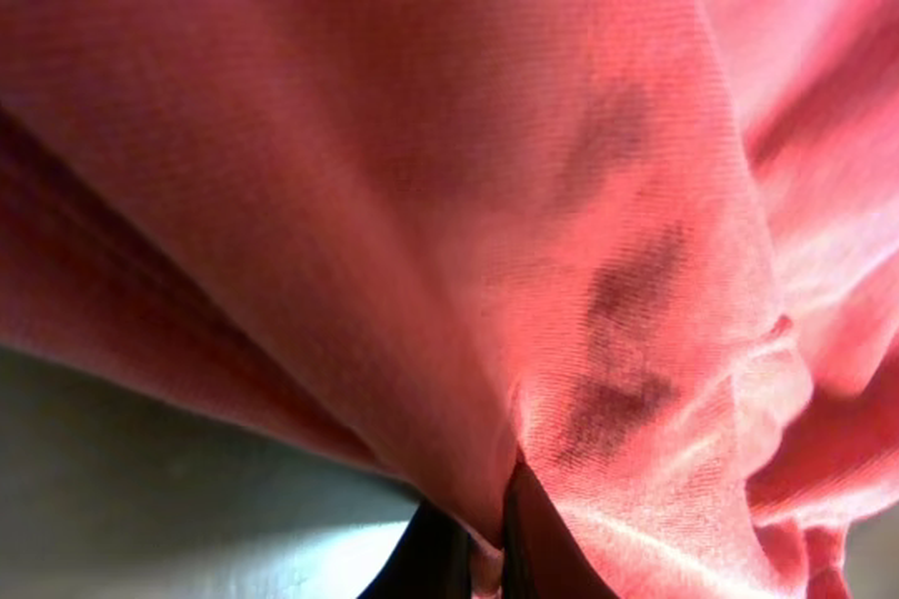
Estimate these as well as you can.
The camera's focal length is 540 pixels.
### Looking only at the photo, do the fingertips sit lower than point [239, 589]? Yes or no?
No

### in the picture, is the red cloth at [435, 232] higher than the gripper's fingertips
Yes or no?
Yes

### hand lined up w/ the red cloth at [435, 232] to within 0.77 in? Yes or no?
No

